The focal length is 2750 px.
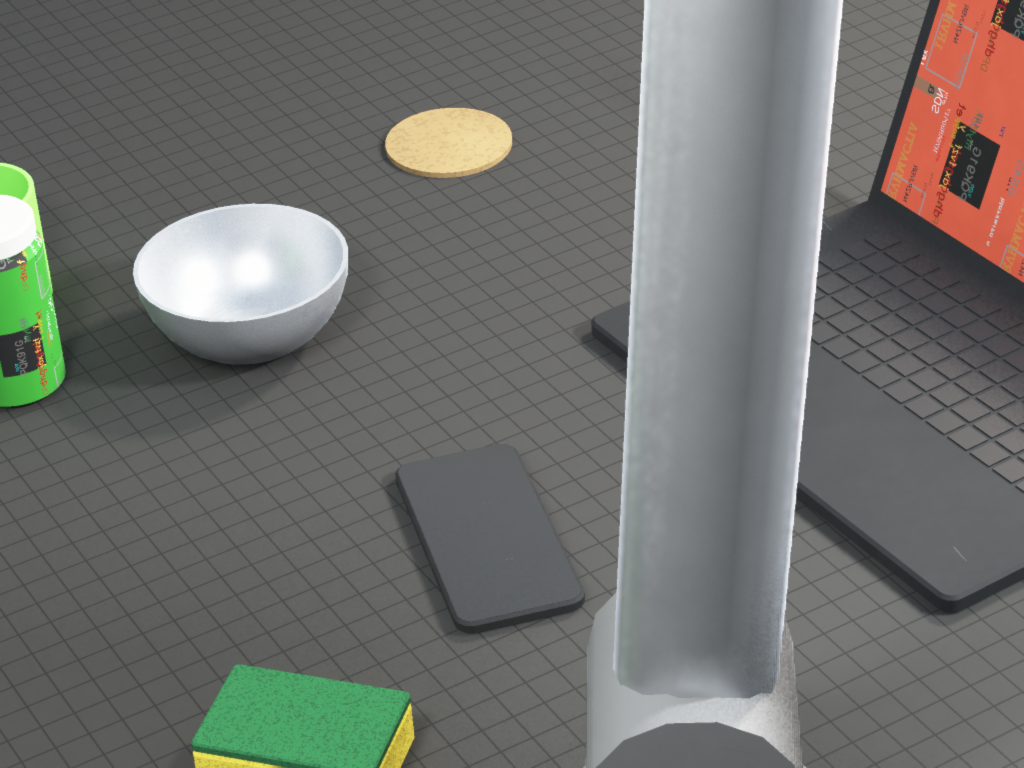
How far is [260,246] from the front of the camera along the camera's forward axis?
173.8 cm

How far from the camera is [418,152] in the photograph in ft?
6.147

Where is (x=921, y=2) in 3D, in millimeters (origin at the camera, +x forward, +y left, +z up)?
(2019, -301, 280)

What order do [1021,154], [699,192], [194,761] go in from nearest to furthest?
[699,192]
[194,761]
[1021,154]

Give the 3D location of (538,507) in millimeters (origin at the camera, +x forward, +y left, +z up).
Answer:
(1543, -15, -69)

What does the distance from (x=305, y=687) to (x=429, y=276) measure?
0.427 m

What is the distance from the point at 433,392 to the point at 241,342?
11.9 centimetres

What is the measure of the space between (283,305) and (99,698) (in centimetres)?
36.3

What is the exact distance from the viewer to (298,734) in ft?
4.484

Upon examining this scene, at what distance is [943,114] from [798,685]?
1.503 feet

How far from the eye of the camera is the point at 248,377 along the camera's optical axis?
1.675 meters

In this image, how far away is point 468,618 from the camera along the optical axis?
4.816 feet

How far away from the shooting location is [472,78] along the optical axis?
1961mm

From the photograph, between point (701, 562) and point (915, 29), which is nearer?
point (701, 562)

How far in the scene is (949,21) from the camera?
1.713 m

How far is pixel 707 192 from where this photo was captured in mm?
1061

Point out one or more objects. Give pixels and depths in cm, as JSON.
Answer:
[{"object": "laptop", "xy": [926, 324], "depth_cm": 166.0}, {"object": "bowl", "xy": [243, 280], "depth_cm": 173.9}]

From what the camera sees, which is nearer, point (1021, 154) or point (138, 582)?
point (138, 582)
